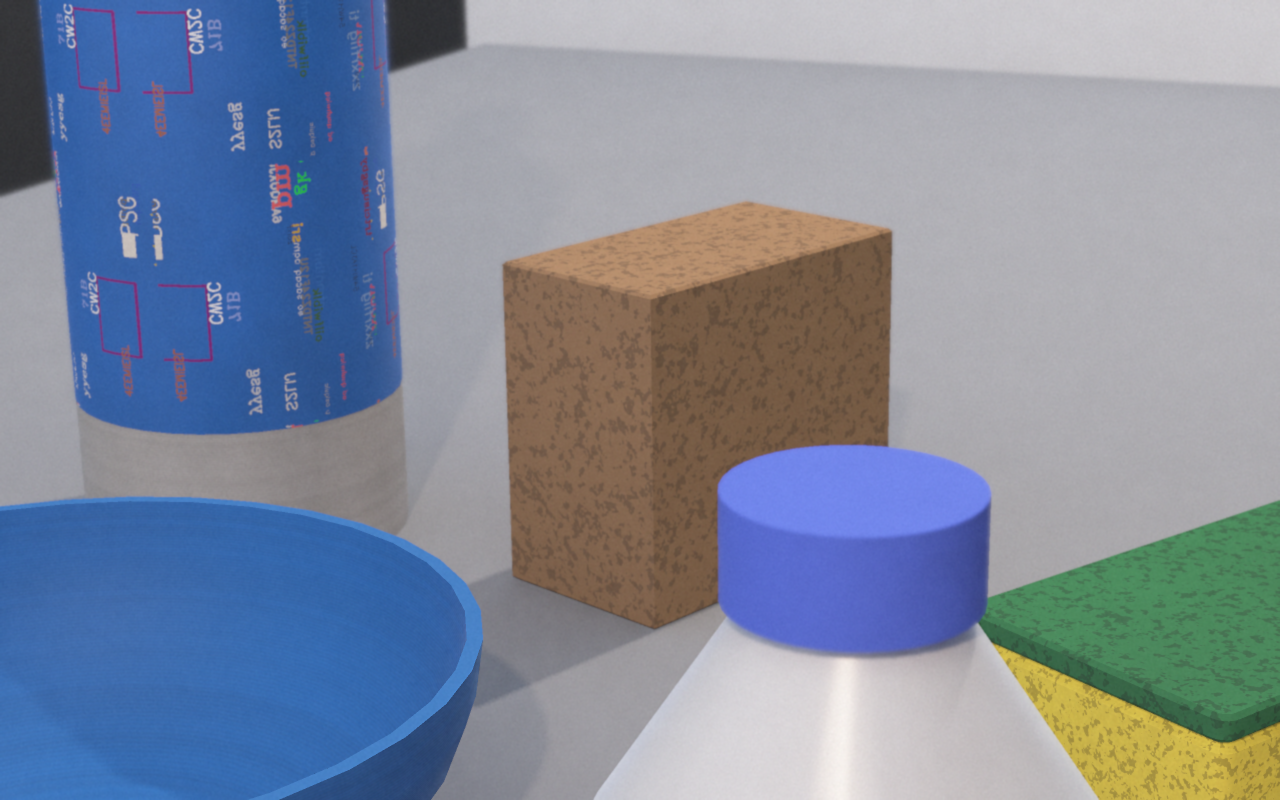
(1) quick check: the box at (680, 389) or the surface at (1003, 489) closer to cam?
[A] the box at (680, 389)
[B] the surface at (1003, 489)
Solution: A
(2) Can you tell if the surface at (42, 789) is closer to the camera than the surface at (691, 362)?
[A] Yes
[B] No
Solution: A
(3) I'd like the distance from the camera to the surface at (629, 221).
[A] 495 mm
[B] 251 mm
[C] 979 mm
[D] 1934 mm
Solution: C
(4) Any idea how far the box at (680, 389) is from the surface at (629, 221)?
[A] 832 mm
[B] 439 mm
[C] 1576 mm
[D] 2986 mm
Solution: B
(5) quick q: the surface at (645, 52) farther from cam than the surface at (607, 567)?
[A] Yes
[B] No
Solution: A
